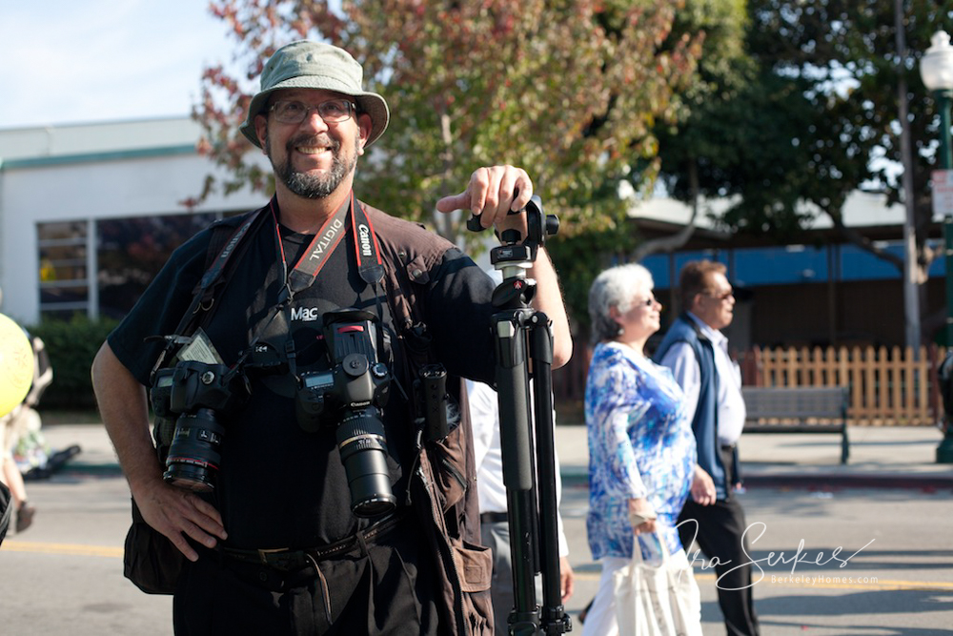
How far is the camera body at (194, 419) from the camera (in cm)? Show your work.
Edges: (200, 361), (200, 493)
Physical span ~ 29.4 cm
Span in pixels = 493 - 361 = 132 px
Focal length ~ 1080 px
Distance = focal length * physical span / span in pixels = 1080 * 29.4 / 132 = 240.5 cm
